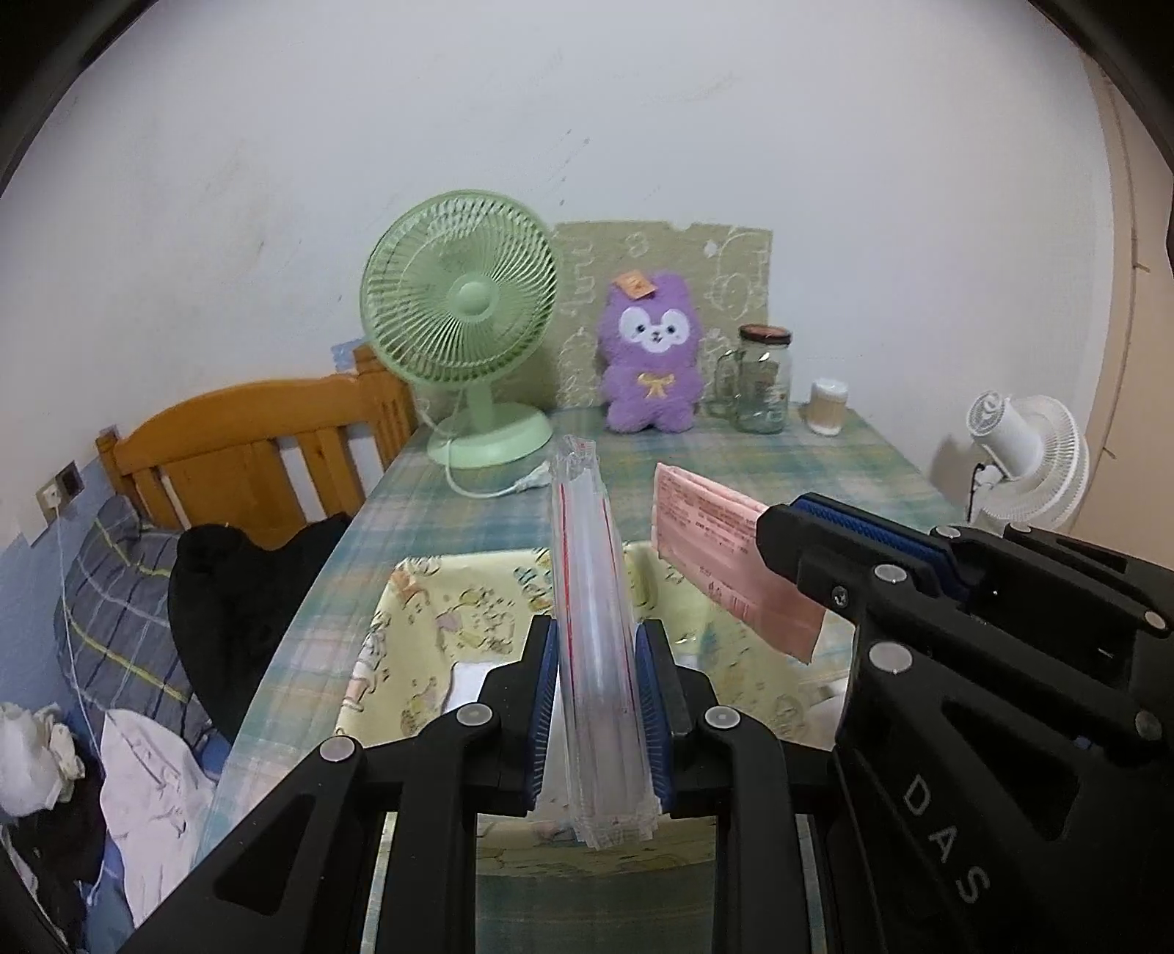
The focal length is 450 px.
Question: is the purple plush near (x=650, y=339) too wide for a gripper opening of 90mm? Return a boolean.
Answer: true

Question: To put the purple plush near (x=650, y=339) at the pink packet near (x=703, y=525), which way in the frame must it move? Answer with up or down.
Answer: down

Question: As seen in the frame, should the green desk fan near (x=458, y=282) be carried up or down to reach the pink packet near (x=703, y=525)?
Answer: down

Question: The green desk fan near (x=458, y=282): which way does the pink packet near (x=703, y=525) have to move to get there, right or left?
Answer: left

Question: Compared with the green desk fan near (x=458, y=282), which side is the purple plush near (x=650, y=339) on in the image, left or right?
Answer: right

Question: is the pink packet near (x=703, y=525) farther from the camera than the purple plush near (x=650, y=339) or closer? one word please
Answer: closer

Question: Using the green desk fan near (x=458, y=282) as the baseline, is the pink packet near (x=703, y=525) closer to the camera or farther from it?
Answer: closer

